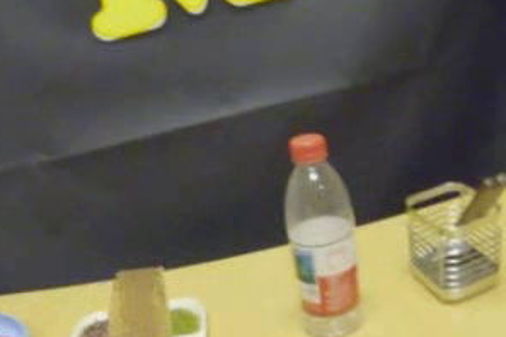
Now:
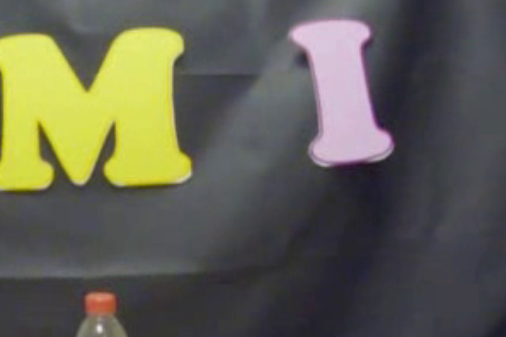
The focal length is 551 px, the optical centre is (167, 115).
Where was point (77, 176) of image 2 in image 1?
[192, 4]
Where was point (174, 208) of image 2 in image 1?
[307, 19]
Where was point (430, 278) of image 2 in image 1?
out of view
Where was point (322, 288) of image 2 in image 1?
[470, 85]
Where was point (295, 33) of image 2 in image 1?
out of view
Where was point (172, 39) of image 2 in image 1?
out of view
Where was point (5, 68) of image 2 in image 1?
out of view
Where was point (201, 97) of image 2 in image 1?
out of view
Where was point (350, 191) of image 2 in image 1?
out of view
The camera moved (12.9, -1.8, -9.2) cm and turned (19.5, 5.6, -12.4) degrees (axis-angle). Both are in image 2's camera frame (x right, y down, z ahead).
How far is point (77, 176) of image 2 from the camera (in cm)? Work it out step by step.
Same point in image 1: (192, 4)
Lens distortion: too large to triangulate
Depth: about 94.4 cm
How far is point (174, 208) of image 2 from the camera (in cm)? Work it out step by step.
Same point in image 1: (307, 19)
Lens distortion: too large to triangulate
Depth: about 94.2 cm
